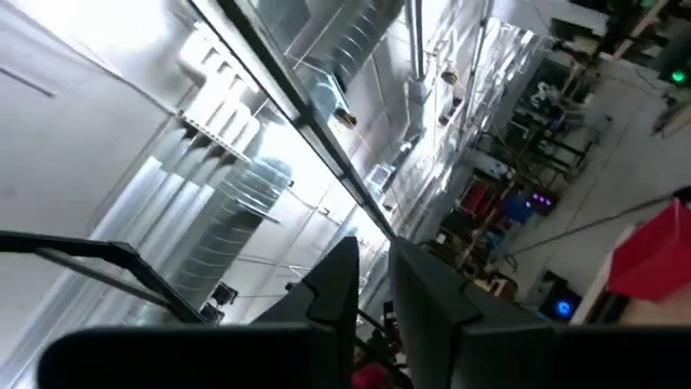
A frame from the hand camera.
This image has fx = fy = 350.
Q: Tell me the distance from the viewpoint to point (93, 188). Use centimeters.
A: 190 cm.
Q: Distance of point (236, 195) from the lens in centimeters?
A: 274 cm.
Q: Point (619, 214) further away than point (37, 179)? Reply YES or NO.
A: YES.
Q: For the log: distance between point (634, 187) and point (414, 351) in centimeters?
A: 428 cm.
